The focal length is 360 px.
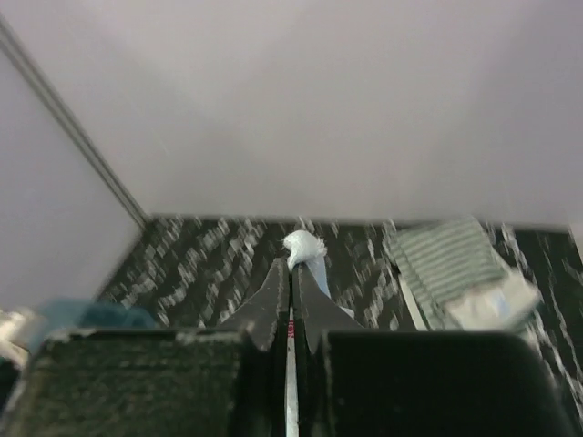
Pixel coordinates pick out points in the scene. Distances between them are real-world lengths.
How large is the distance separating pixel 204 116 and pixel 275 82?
0.633ft

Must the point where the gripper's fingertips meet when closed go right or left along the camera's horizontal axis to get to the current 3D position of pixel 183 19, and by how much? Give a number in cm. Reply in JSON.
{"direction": "left", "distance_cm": 19.4}

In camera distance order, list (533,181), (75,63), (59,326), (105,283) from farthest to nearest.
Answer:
(105,283) → (59,326) → (75,63) → (533,181)

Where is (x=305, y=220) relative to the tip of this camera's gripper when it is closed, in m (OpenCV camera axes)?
(0.029, -0.024, 0.784)

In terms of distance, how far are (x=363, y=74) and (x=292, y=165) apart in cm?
26.7

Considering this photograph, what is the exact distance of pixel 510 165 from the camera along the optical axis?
67.9 centimetres

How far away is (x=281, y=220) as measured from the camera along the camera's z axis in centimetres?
95.2

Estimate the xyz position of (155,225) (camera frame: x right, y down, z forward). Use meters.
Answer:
(-0.416, 0.009, 1.059)

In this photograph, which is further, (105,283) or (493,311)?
(105,283)

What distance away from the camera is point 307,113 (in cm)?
70.3

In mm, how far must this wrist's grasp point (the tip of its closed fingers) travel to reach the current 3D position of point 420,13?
536

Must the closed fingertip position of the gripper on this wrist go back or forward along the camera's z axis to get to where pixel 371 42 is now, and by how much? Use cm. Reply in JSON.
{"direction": "forward", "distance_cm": 42.4}

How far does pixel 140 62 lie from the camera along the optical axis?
70.7 cm

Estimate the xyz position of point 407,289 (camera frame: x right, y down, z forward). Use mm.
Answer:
(230, 136, 727)

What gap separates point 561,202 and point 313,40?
1.926 ft

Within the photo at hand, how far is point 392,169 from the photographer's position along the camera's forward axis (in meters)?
0.76

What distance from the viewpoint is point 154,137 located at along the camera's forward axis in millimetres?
858

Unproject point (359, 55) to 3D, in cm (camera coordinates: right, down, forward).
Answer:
(10.7, -27.9, 59.4)

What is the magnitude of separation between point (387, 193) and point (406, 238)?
0.11 m

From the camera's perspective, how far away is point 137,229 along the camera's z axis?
3.481ft

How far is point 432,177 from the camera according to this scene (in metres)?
0.75

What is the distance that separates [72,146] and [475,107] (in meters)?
0.92

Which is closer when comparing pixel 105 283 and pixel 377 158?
pixel 377 158

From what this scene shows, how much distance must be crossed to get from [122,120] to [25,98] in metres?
0.20

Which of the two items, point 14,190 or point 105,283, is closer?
point 14,190

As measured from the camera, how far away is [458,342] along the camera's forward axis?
0.110ft

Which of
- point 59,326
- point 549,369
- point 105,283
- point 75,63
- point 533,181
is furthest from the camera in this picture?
point 105,283
